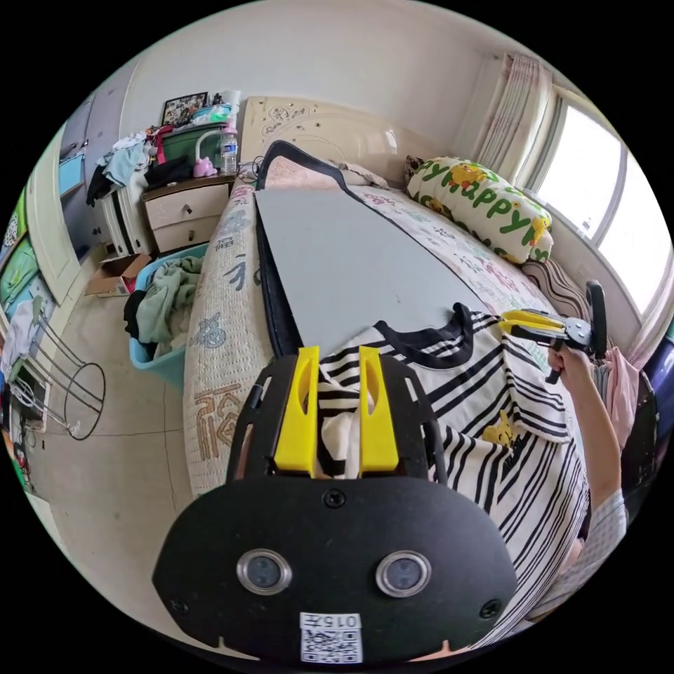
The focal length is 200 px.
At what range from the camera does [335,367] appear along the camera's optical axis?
23.0cm

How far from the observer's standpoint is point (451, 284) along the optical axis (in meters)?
0.431

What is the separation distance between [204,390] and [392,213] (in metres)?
0.955

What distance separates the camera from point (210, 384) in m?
0.215

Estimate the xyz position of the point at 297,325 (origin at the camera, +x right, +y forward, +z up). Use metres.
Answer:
(-0.057, 0.260, 0.024)

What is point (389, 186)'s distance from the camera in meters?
1.282

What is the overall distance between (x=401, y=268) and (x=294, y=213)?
37.7 cm

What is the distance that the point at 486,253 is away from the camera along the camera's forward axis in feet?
2.698

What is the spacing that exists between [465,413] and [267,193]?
0.964 meters

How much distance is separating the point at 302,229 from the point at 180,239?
1066 millimetres

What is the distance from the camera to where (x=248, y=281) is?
0.323m

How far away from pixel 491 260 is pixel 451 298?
2.301ft

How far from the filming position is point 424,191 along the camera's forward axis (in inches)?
41.69

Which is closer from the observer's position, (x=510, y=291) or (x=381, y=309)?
(x=381, y=309)

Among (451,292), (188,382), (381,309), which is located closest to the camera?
(188,382)

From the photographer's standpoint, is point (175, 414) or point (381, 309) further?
point (175, 414)

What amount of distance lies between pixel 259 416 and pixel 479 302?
0.529 m

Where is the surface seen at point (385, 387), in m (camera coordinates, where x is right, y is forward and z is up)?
(0.021, 0.090, -0.021)

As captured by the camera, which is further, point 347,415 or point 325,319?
point 325,319

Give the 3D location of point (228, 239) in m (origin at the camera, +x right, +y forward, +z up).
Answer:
(-0.285, 0.414, 0.265)

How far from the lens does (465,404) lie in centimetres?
23.5

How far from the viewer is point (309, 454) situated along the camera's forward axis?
63mm

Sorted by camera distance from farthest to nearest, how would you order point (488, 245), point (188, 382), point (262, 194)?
point (488, 245), point (262, 194), point (188, 382)
